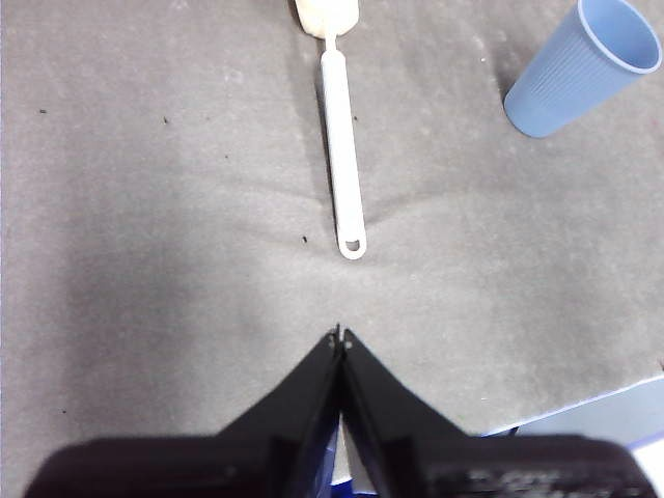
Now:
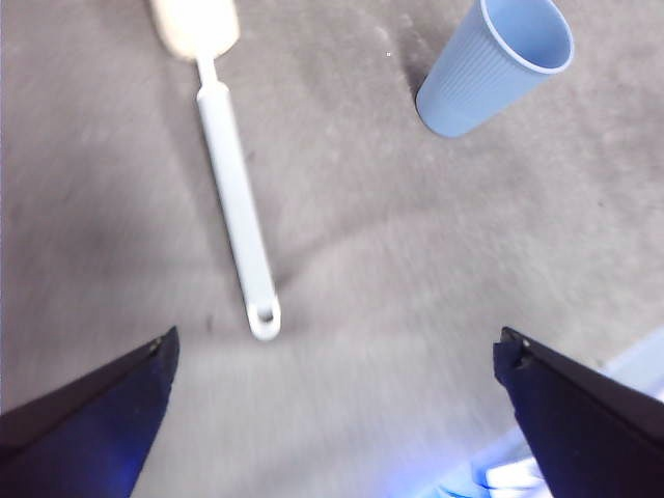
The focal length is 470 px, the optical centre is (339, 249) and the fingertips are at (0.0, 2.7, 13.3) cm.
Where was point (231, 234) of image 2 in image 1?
[333, 172]
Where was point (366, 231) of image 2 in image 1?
[448, 198]
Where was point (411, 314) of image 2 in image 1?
[481, 276]
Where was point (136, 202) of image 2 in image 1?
[259, 134]
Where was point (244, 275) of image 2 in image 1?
[340, 206]
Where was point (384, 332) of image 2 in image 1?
[454, 284]
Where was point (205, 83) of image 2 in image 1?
[328, 50]
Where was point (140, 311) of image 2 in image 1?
[252, 216]
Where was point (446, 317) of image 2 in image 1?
[514, 287]
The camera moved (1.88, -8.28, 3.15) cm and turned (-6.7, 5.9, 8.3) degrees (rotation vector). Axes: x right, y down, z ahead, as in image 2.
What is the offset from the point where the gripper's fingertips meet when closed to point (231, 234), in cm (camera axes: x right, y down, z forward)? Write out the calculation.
Match in image 1: (333, 172)
Lens distortion: small
Without the rotation = (333, 172) rotated by (6.7, -5.9, -8.3) degrees = (268, 119)
Parallax in y = 119 - 234 = -115 px
Pixels from centre = 119 - 249 = -130 px
Depth = (focal length * move down - pixels from centre * move ahead) / parallax = (470 * (-8.28) - (-130) * 3.15) / (-115) = (-3891.6 - (-409.5)) / (-115) = -3482.1 / (-115) = 30.3 cm
Right of the camera = (x - centre x) * depth / focal length = (231 - 339) * 30.3 / 470 = -7.0 cm
Down from the camera = (y - centre y) * depth / focal length = (234 - 249) * 30.3 / 470 = -1.0 cm
Offset = (right, down, depth) - fingertips = (-7.0, -1.0, 30.3) - (0.0, 2.7, 13.3) = (-7.0, -3.7, 17.0) cm
Is that point where the fingertips would close? no
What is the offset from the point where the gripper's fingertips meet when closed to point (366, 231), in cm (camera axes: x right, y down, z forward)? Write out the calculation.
Match in image 1: (448, 198)
Lens distortion: small
Without the rotation = (448, 198) rotated by (6.7, -5.9, -8.3) degrees = (387, 131)
Parallax in y = 131 - 231 = -100 px
Pixels from centre = 131 - 249 = -118 px
Depth = (focal length * move down - pixels from centre * move ahead) / parallax = (470 * (-8.28) - (-118) * 3.15) / (-100) = (-3891.6 - (-371.7)) / (-100) = -3519.9 / (-100) = 35.2 cm
Right of the camera = (x - centre x) * depth / focal length = (366 - 339) * 35.2 / 470 = 2.0 cm
Down from the camera = (y - centre y) * depth / focal length = (231 - 249) * 35.2 / 470 = -1.3 cm
Offset = (right, down, depth) - fingertips = (2.0, -1.3, 35.2) - (0.0, 2.7, 13.3) = (2.0, -4.0, 21.9) cm
Is that point where the fingertips would close? no
